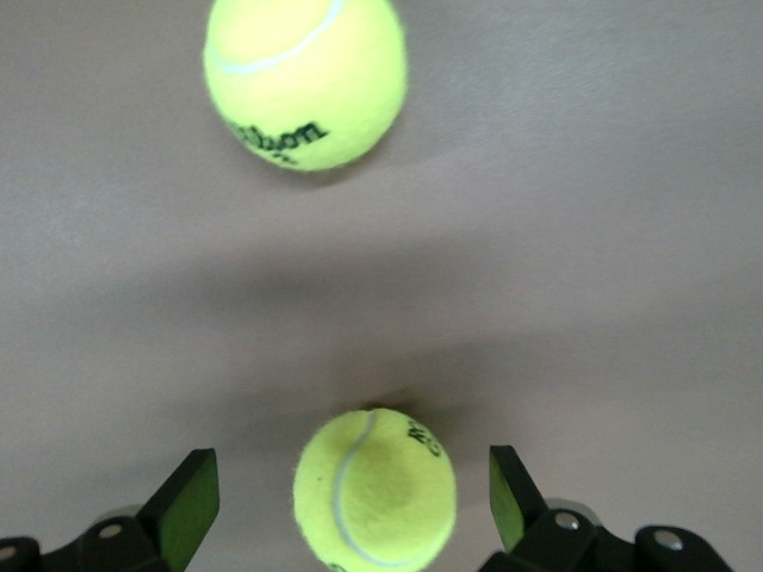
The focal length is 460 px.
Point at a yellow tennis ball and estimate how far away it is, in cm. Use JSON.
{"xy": [305, 76], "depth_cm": 13.2}
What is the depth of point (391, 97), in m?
0.153
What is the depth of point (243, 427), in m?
0.224
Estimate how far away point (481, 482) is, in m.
0.225
